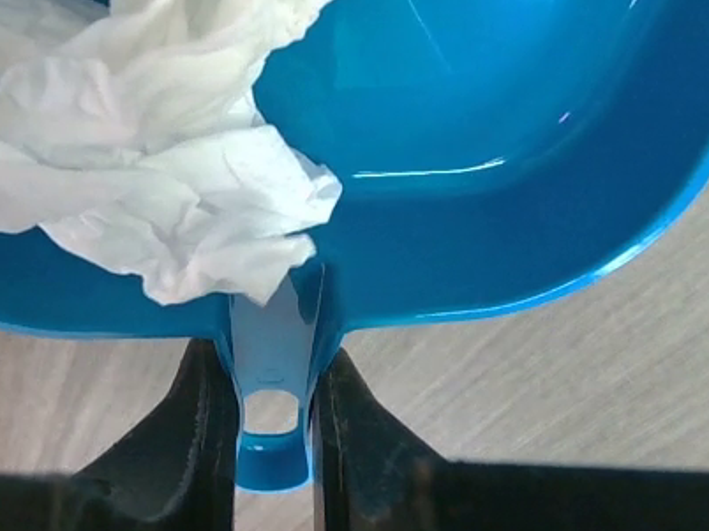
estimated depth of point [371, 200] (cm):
12.2
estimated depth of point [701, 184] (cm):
9.5
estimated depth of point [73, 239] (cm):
9.4
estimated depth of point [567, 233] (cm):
10.9
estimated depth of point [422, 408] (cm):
18.8
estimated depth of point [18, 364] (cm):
16.3
